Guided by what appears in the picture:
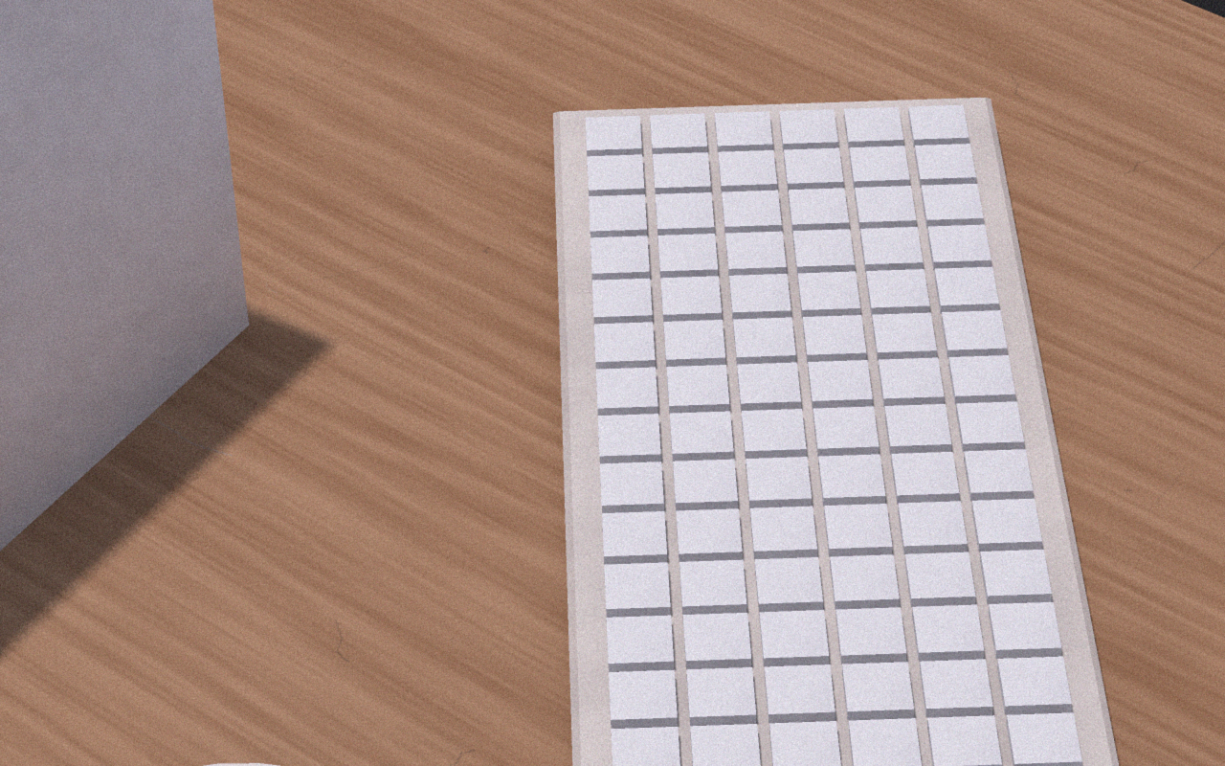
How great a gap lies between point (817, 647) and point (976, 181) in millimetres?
198

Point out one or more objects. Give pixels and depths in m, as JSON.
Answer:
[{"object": "keyboard", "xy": [811, 447], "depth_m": 0.915}]

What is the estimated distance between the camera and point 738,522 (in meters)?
0.889

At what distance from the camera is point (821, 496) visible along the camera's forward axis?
0.901 m

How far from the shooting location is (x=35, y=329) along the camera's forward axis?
35.05 inches

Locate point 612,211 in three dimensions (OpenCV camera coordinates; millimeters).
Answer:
(0, -49, 988)

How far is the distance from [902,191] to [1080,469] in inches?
4.33

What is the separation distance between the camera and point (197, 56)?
91.1 centimetres

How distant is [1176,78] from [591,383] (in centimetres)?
23.6

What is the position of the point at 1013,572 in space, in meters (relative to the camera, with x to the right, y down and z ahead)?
(0.101, 0.047, 0.874)

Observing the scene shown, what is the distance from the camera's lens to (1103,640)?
879 mm

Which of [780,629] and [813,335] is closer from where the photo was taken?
[780,629]

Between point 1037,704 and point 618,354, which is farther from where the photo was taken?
point 618,354

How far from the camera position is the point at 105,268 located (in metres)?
0.908

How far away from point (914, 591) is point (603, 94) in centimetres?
24.9

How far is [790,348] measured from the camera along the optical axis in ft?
3.088

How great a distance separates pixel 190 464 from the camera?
36.82 inches

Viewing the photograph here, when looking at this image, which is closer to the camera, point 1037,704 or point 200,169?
point 1037,704
